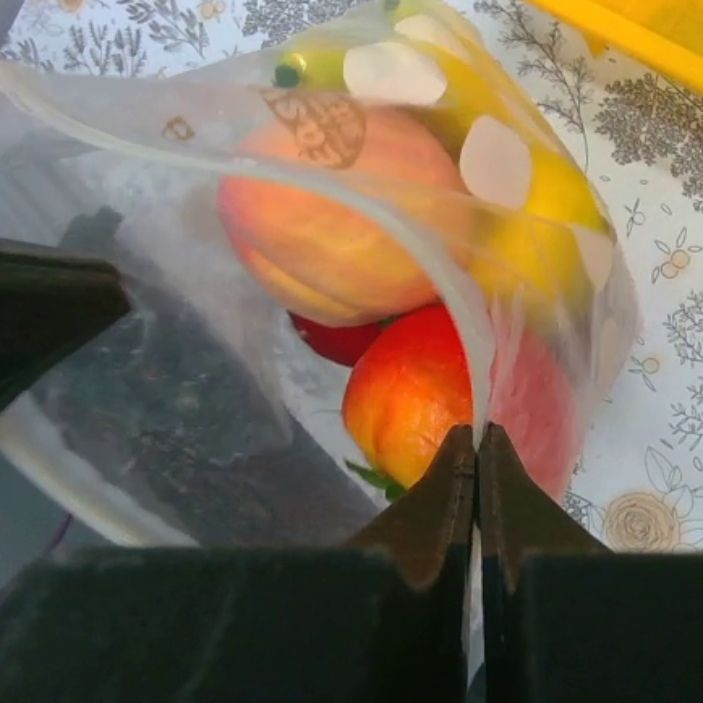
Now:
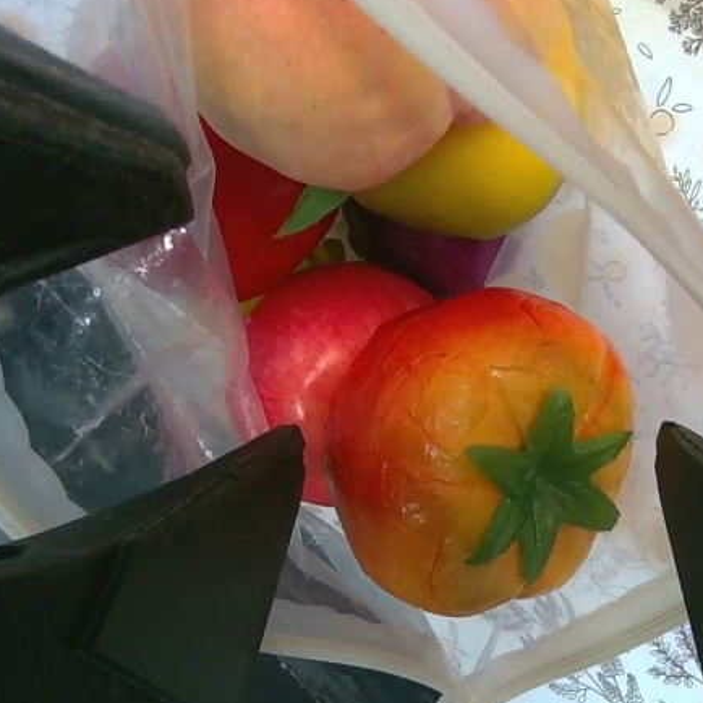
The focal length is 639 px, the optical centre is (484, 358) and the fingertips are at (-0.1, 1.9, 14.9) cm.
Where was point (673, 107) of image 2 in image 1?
[688, 248]
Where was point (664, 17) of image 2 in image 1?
[679, 186]
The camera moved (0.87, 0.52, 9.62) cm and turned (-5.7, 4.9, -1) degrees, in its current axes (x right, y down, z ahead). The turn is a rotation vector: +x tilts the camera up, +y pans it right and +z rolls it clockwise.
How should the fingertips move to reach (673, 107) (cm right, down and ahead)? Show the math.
In image 1: (688, 248)
Lens distortion: small
Without the rotation = (688, 248) rotated by (5.7, -4.9, 1) degrees = (635, 188)
Parallax in y = 188 - 107 = 81 px
Pixels from centre = 188 - 358 = -170 px
Depth = (focal length · move down - pixels from centre · move ahead) / parallax = (639 · 0.52 - (-170) · 9.62) / 81 = (332.28 - (-1635.4)) / 81 = 1967.68 / 81 = 24.3 cm
Right of the camera = (x - centre x) · depth / focal length = (673 - 484) · 24.3 / 639 = 7.2 cm
Down from the camera = (y - centre y) · depth / focal length = (107 - 358) · 24.3 / 639 = -9.5 cm
Offset = (right, down, depth) - fingertips = (7.2, -9.5, 24.3) - (-0.1, 1.9, 14.9) = (7.3, -11.4, 9.4) cm
If I closed now, would that point be between the fingertips? no
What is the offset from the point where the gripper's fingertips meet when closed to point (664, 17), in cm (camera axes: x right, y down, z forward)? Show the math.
In image 1: (679, 186)
Lens distortion: small
Without the rotation = (679, 186) rotated by (5.7, -4.9, 1) degrees = (629, 124)
Parallax in y = 124 - 17 = 107 px
Pixels from centre = 124 - 358 = -234 px
Depth = (focal length · move down - pixels from centre · move ahead) / parallax = (639 · 0.52 - (-234) · 9.62) / 107 = (332.28 - (-2251.08)) / 107 = 2583.36 / 107 = 24.1 cm
Right of the camera ≈ 6.9 cm
Down from the camera ≈ -13.0 cm
Offset = (right, down, depth) - fingertips = (6.9, -13.0, 24.1) - (-0.1, 1.9, 14.9) = (7.0, -14.9, 9.2) cm
If I closed now, would that point be between the fingertips? no
